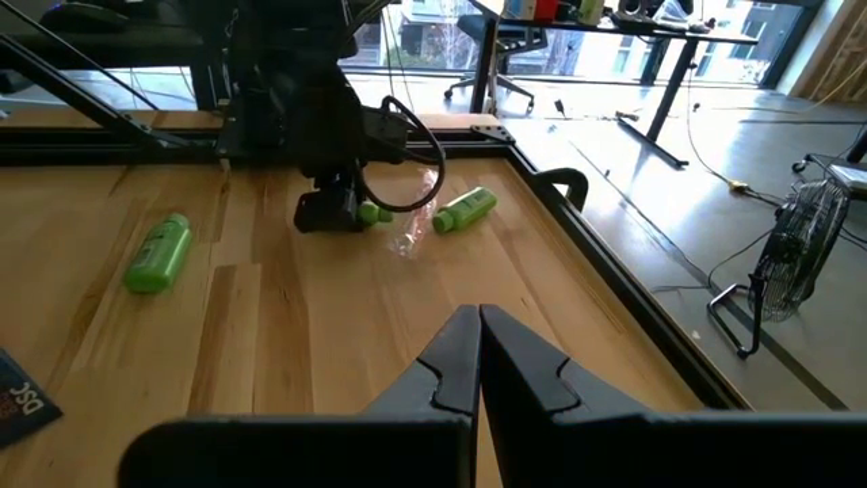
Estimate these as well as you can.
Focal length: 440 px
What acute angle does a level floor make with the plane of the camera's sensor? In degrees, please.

53

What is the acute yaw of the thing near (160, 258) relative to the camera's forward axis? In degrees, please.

7

